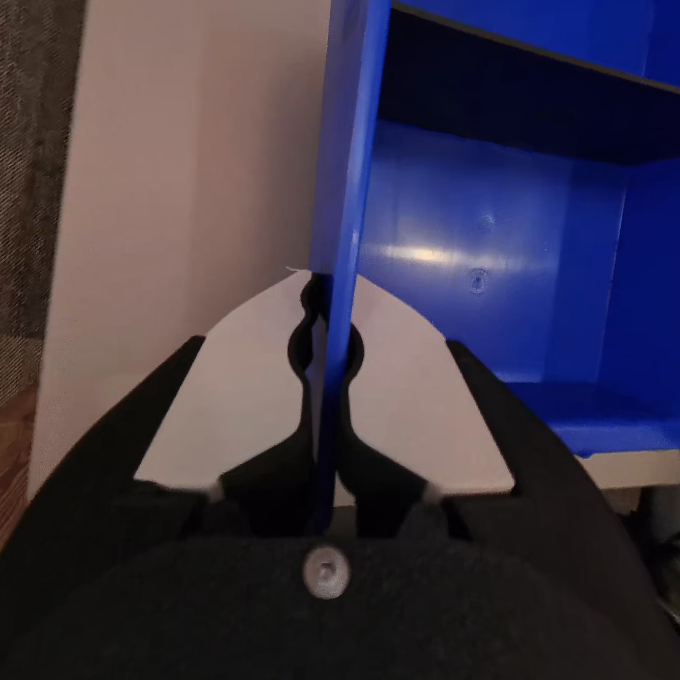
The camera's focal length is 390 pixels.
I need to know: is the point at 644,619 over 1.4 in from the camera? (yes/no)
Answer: yes
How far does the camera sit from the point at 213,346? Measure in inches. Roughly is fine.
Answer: 4 in
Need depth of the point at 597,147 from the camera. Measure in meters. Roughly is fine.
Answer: 0.19 m
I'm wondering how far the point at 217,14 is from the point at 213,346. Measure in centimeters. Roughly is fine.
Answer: 31 cm
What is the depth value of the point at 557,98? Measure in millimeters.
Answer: 149 mm
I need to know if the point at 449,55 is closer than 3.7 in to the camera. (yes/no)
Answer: no
